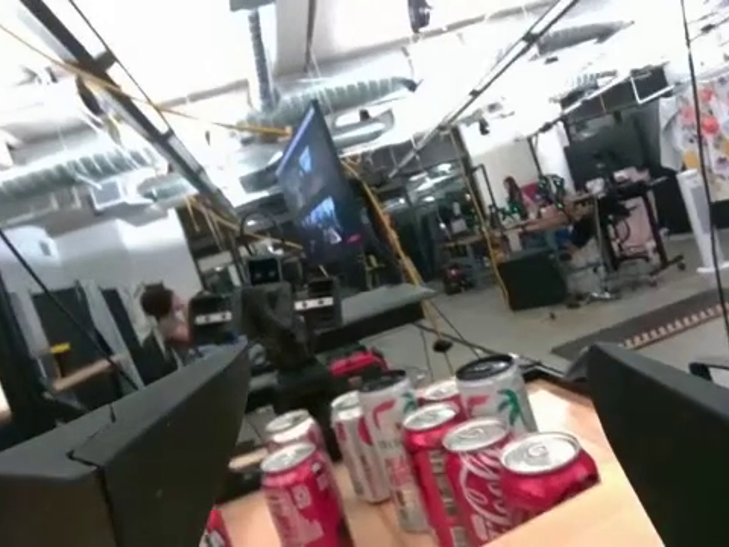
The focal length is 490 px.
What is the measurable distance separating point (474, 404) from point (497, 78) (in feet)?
17.090

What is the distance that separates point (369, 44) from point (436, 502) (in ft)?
15.329

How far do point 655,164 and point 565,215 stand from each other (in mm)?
1038

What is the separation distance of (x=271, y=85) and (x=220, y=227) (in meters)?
1.485

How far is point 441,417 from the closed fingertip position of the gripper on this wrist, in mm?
359

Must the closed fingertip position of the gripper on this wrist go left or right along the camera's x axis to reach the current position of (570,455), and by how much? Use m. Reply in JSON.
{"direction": "right", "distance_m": 0.121}

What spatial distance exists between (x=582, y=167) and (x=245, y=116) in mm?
3248

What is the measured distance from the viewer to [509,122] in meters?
5.168

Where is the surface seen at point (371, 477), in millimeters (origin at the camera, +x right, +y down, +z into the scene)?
(8, 237, 569)

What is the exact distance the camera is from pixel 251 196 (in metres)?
5.075

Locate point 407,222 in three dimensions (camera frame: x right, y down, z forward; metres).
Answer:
(0.471, -0.546, 5.317)

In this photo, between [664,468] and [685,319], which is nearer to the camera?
[664,468]

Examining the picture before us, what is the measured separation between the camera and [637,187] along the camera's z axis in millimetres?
4454

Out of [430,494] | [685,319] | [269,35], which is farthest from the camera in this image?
[269,35]

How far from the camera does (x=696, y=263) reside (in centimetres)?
451.7

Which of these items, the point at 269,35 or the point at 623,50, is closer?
the point at 269,35

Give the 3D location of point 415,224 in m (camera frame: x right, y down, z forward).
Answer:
(0.553, -0.531, 5.320)

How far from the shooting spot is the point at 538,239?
5170mm

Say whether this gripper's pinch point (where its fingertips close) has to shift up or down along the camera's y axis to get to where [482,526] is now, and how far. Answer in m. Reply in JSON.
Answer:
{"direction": "down", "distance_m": 0.171}

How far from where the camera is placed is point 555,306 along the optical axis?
472.8 centimetres

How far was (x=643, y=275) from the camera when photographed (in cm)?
471.6

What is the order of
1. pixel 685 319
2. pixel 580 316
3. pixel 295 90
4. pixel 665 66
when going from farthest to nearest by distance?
1. pixel 665 66
2. pixel 295 90
3. pixel 580 316
4. pixel 685 319

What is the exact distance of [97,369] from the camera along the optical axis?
120.45 inches

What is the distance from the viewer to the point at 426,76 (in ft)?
15.913

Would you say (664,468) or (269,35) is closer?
(664,468)

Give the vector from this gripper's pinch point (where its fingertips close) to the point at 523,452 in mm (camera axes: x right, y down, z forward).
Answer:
(97, 104, 228)

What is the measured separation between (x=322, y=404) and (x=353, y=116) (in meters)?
4.756
